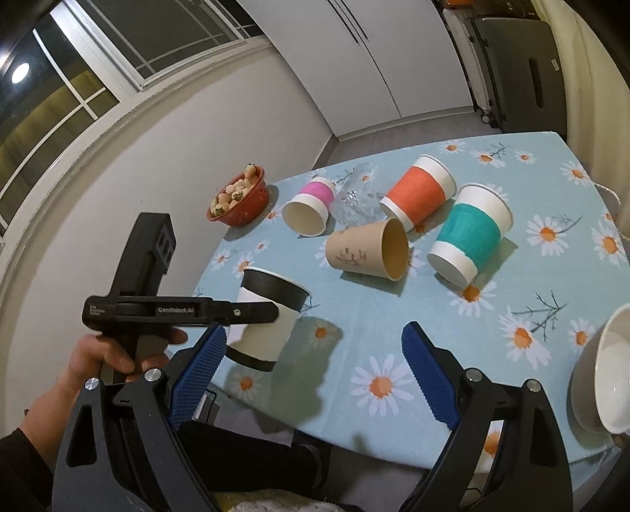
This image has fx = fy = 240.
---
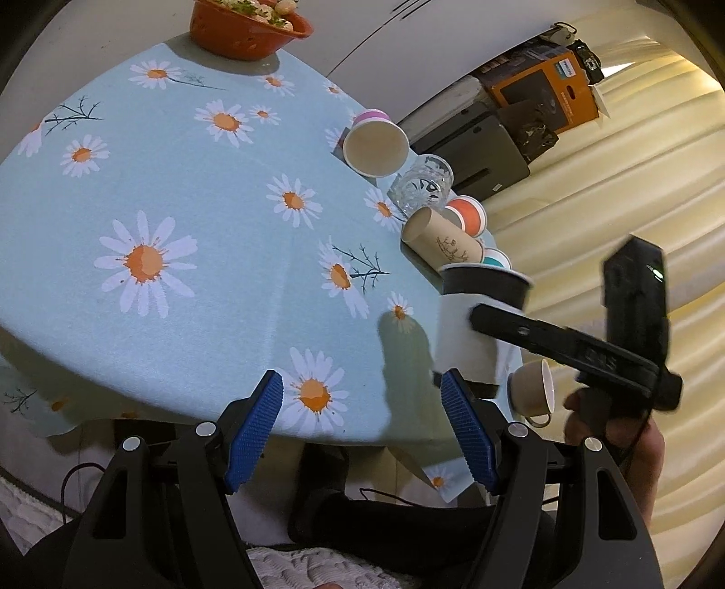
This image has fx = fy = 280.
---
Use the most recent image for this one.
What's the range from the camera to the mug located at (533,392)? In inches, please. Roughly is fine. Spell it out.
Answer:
Fifteen inches.
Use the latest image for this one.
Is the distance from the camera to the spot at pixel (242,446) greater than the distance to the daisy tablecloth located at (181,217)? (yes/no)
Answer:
No.
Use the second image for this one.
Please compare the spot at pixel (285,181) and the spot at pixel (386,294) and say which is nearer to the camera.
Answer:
The spot at pixel (285,181).
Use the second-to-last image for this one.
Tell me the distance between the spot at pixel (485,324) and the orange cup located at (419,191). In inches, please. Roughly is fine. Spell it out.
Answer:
Seven inches.
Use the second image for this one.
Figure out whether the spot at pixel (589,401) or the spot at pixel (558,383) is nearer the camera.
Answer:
The spot at pixel (589,401).
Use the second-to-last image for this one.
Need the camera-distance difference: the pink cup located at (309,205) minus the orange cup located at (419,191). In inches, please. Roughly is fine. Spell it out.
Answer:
Four inches.
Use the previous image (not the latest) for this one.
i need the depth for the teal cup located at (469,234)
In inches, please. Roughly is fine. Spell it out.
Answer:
Eight inches.
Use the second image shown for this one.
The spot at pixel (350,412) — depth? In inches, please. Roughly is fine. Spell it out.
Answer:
Seven inches.
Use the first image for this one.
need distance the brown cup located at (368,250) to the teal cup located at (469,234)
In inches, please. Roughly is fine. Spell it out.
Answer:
Four inches.
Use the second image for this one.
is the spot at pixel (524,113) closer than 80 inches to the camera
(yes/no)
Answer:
Yes.
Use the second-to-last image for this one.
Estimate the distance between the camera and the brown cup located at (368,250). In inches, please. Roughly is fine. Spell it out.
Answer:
Ten inches.
